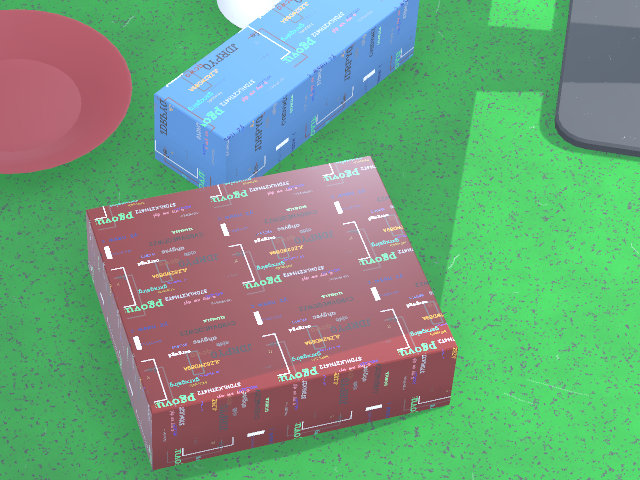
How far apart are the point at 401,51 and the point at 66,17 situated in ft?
0.838

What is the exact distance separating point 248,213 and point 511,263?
7.71 inches

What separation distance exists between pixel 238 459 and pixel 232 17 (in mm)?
417

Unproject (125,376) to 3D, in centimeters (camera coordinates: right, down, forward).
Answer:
(-12.7, 8.9, 137.6)

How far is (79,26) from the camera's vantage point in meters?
1.587

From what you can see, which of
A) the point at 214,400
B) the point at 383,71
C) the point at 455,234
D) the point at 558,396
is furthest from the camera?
the point at 383,71

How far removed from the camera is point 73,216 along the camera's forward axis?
1.483 m

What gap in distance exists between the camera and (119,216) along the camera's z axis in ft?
4.602

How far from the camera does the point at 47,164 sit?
1489 mm

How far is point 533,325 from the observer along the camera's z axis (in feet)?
4.710

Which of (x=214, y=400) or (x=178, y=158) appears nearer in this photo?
(x=214, y=400)

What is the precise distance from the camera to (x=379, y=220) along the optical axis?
141.2cm

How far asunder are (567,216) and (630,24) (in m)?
0.208

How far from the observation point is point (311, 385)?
132.3cm

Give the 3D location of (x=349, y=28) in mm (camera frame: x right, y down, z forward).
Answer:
(22, -154, 1531)

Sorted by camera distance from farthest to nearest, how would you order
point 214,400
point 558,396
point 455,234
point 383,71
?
point 383,71, point 455,234, point 558,396, point 214,400

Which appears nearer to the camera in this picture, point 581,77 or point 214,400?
point 214,400

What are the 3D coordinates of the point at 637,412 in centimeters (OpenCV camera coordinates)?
(21.0, 11.4, 138.9)

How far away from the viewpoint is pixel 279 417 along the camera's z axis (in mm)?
1337

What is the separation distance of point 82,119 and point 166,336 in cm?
26.5

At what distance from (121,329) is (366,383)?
0.161 metres

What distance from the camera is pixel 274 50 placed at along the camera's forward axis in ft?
4.959

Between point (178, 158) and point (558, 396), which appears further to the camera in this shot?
point (178, 158)
